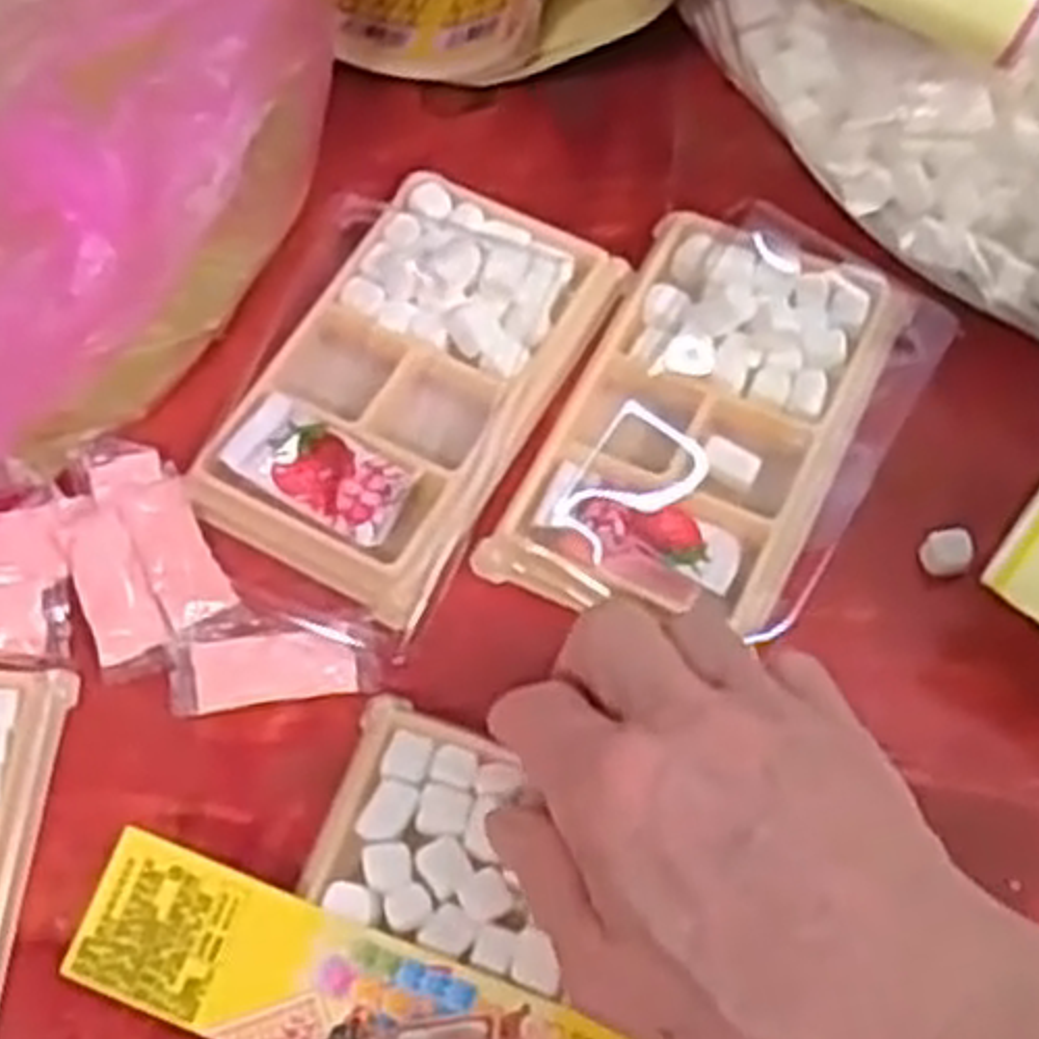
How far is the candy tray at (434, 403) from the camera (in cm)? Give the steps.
Edge pixels: (513, 208), (291, 569)
True size ≈ 12.4 cm
Apparent size = √((513 - 291)² + (569 - 208)²) = 424 px
Focal length ≈ 1510 px
Distance from the camera = focal length × true size / apparent size = 1510 × 12.4 / 424 = 44.2 cm
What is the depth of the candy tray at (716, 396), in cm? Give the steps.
Edge pixels: (751, 233), (575, 611)
True size ≈ 11.9 cm
Apparent size = √((751 - 575)² + (611 - 233)²) = 417 px
Distance from the camera = focal length × true size / apparent size = 1510 × 11.9 / 417 = 43.1 cm
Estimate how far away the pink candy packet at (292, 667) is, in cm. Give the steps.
Edge pixels: (168, 672), (389, 640)
True size ≈ 6.0 cm
Apparent size = √((389 - 168)² + (672 - 640)²) = 223 px
Distance from the camera = focal length × true size / apparent size = 1510 × 6.0 / 223 = 40.6 cm
